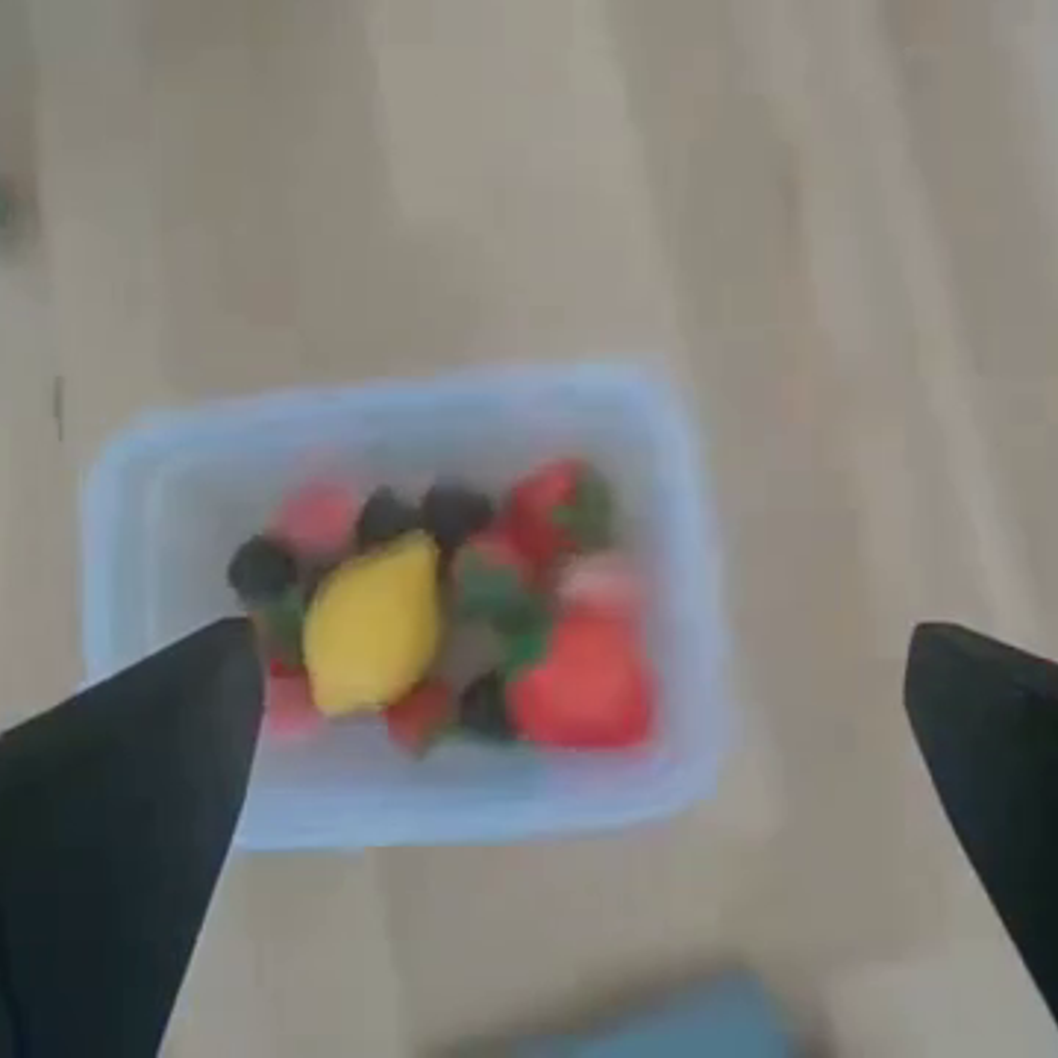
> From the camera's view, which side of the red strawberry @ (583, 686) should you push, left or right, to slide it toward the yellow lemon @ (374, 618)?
right
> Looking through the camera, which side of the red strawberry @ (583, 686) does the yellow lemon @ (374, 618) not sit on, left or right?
right
